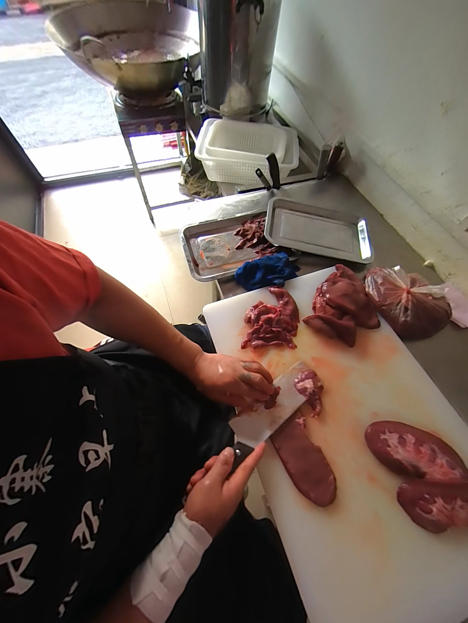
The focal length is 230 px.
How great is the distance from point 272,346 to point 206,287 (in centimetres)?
104.4

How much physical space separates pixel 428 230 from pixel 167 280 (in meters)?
1.348

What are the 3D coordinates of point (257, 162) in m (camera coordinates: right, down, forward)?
(0.083, -0.530, 0.812)

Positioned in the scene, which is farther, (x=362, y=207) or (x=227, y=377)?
(x=362, y=207)

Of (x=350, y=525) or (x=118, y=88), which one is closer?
(x=350, y=525)

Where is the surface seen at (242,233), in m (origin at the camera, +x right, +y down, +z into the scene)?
(0.024, -0.227, 0.660)

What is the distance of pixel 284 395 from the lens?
44.6 cm

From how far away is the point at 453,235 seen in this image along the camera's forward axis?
1.902 feet

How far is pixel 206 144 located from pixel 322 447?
0.992 metres

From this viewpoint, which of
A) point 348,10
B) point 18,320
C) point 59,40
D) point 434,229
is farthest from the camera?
point 59,40

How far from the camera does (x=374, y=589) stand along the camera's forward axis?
1.076ft

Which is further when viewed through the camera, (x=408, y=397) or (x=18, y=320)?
(x=408, y=397)

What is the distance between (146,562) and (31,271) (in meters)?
0.371

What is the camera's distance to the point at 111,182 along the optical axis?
1.896 metres

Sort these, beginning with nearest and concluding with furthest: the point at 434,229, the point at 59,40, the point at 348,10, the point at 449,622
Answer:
the point at 449,622 < the point at 434,229 < the point at 348,10 < the point at 59,40

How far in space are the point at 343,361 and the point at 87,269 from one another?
496 millimetres

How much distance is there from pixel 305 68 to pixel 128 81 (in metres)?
0.791

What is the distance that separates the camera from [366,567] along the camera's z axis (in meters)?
0.341

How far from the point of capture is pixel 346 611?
12.55 inches

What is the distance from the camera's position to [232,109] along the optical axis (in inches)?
36.71

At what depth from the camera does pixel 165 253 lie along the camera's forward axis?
160.2 cm

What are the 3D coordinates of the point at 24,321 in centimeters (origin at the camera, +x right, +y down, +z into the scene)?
(-17.7, 0.9, 19.3)

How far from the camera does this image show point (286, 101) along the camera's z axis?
42.28 inches
